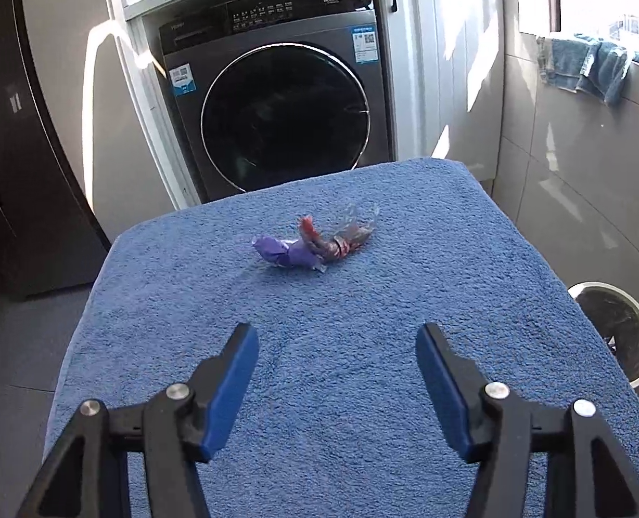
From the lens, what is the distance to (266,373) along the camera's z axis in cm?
26.2

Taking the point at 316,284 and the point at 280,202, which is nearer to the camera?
the point at 316,284

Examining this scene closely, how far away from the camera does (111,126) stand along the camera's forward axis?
2.320ft

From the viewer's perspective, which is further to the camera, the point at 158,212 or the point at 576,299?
the point at 158,212

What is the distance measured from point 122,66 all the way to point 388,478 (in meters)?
0.96

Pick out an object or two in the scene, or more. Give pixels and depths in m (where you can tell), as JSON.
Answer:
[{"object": "dark front-loading washing machine", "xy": [280, 103], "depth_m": 0.785}, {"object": "blue towel-covered table", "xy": [342, 388], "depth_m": 0.242}, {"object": "clear plastic scrap", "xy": [360, 217]}, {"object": "blue cloth", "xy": [587, 66]}, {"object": "red-orange wrapper", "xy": [337, 244], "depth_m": 0.340}, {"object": "white cabinet", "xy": [446, 66], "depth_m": 0.779}]

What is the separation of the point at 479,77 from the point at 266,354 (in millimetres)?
1005

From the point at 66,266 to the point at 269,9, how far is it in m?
1.27

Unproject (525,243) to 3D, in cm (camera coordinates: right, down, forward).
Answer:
(23.7, -1.5, 31.3)

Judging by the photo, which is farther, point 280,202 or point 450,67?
point 450,67

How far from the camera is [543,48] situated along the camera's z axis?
55.0 cm

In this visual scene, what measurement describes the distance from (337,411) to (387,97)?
897 millimetres

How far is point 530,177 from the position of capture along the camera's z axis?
2.744 ft

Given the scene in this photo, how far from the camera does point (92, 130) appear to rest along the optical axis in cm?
70.1

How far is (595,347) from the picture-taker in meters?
0.20

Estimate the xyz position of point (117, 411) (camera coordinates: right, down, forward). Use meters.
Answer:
(-0.057, 0.043, 0.070)

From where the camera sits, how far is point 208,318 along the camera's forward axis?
31.9 cm

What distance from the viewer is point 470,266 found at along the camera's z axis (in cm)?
30.9
